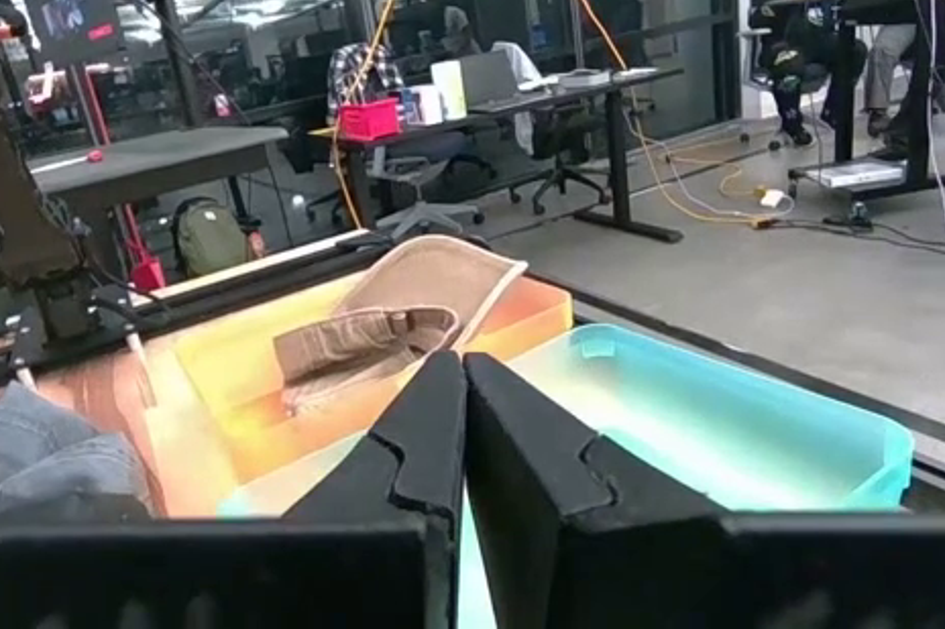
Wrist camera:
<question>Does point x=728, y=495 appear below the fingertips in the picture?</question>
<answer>Yes.</answer>
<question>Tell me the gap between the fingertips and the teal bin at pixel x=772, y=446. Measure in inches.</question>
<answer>Something like 11.6 in.</answer>
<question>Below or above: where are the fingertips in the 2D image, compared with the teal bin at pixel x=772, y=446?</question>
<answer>In the 2D image, the fingertips are above the teal bin at pixel x=772, y=446.</answer>
